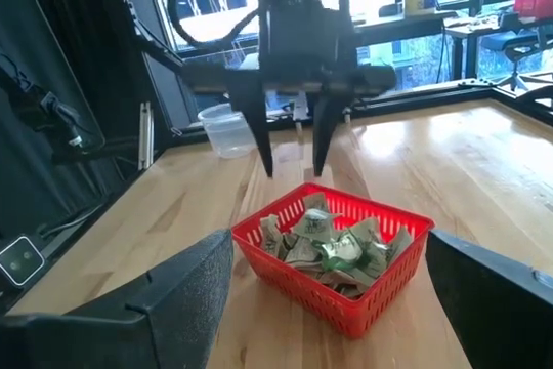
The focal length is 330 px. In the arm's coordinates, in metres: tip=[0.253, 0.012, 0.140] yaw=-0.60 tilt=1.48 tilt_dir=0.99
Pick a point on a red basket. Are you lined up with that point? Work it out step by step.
Red basket: at (350, 314)
Spot straight below the gripper: below the picture
Offset right in the picture ≈ 0.002 m
Offset up in the picture ≈ 0.077 m
Picture right, in the arm's axes = (cos(yaw), sin(yaw)) = (cos(-0.60), sin(-0.60)) = (0.825, -0.565)
Picture up, in the arm's axes = (-sin(yaw), cos(yaw)) = (0.565, 0.825)
Move = offset right × picture right + offset up × picture up = 0.002 × (0.825, -0.565) + 0.077 × (0.565, 0.825) = (0.045, 0.062) m
Target = tip + move = (0.253, 0.012) + (0.045, 0.062) = (0.298, 0.074) m
Length of the move = √(0.045² + 0.062²) = 0.077 m
Lined up (within 0.02 m)? 0.077 ≥ 0.02, so no
